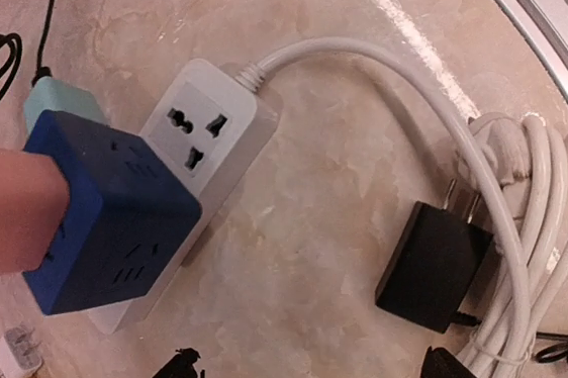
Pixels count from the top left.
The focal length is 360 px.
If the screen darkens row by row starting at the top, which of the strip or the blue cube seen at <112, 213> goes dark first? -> the strip
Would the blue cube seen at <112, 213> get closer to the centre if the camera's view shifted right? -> no
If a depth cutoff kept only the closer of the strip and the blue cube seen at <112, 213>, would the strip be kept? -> no
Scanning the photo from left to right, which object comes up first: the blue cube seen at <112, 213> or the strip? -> the blue cube
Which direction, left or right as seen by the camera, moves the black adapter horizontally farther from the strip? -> right
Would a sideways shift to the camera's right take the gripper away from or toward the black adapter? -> toward
